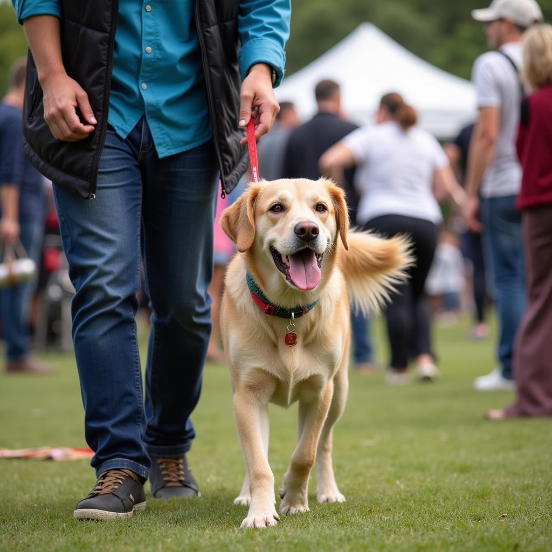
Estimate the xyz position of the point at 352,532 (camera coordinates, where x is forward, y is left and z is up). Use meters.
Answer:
(2.74, -0.25, -0.84)

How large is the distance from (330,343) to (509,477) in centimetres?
112

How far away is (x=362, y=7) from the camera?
45344mm

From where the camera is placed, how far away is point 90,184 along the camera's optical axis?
3.15 meters

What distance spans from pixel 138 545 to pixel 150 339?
1.20 metres

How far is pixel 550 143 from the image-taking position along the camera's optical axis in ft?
17.1

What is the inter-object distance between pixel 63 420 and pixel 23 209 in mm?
3610

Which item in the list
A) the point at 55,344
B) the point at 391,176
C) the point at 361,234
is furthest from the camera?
the point at 55,344

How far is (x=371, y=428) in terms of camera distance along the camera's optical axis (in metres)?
5.50

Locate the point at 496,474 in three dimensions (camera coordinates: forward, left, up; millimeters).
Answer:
(3850, -1013, -911)

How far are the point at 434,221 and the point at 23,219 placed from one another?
14.4ft

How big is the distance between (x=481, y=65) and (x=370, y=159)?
172 centimetres

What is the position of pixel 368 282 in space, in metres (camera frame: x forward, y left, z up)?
(4.34, -0.48, -0.03)

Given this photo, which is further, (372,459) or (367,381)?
(367,381)

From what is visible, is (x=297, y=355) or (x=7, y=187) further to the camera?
(x=7, y=187)

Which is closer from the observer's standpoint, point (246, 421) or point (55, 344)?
point (246, 421)

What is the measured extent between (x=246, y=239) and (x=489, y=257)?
155 inches

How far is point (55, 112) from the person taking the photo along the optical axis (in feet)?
10.2

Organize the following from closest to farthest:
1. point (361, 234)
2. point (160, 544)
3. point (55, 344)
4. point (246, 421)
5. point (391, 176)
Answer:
point (160, 544) → point (246, 421) → point (361, 234) → point (391, 176) → point (55, 344)

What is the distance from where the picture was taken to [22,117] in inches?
135

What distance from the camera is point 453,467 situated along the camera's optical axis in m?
4.06

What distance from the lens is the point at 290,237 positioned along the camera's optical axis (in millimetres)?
3217

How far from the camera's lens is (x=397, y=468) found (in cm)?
411
